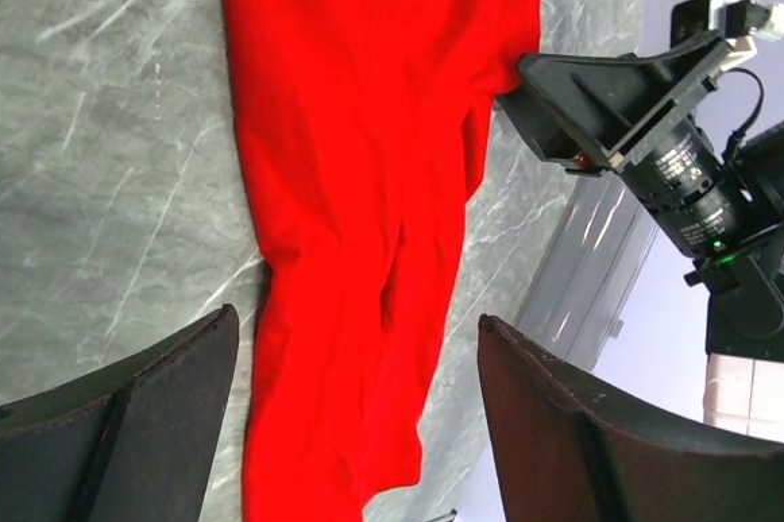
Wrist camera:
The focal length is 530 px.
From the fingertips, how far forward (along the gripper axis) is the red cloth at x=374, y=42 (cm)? 16.8 centimeters
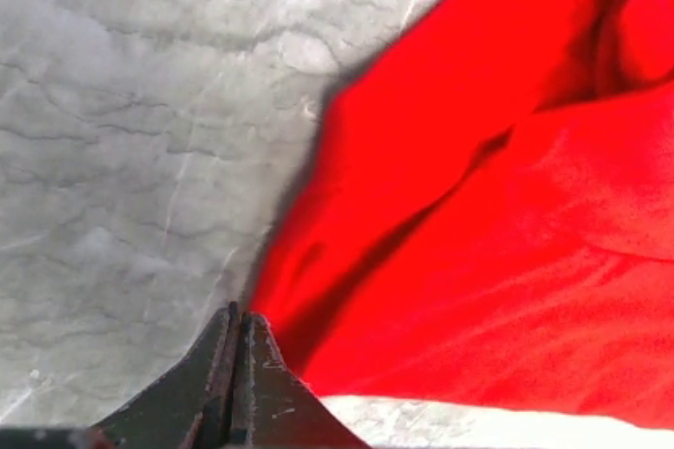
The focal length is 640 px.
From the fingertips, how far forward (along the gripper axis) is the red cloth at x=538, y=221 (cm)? 4.1 centimeters
